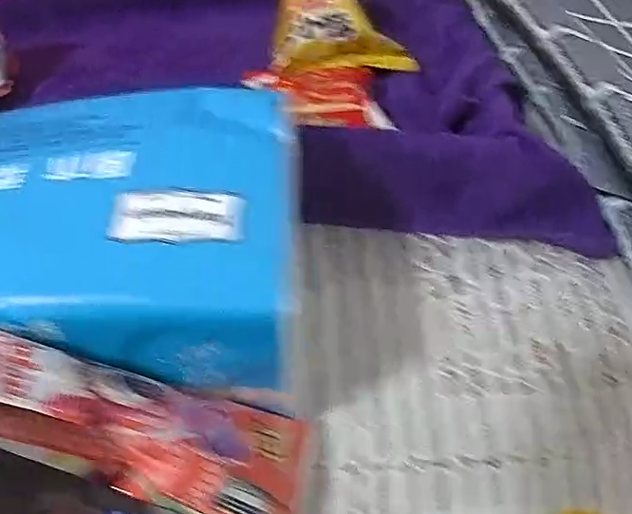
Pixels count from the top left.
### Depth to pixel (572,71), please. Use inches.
8.9 in

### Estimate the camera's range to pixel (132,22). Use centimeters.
33.9 cm

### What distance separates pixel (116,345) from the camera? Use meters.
0.120 m

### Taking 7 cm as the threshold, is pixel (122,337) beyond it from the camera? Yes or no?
yes

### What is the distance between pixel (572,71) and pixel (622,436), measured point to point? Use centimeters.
14.9 cm

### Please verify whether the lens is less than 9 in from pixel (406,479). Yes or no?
yes

